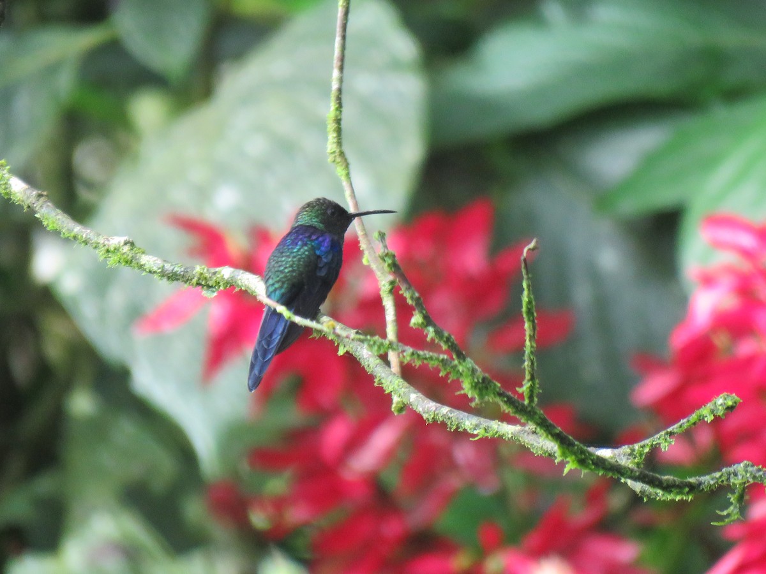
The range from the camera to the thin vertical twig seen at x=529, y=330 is 474 mm.
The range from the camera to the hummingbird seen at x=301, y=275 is 534 mm.
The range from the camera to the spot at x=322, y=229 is 545 mm.
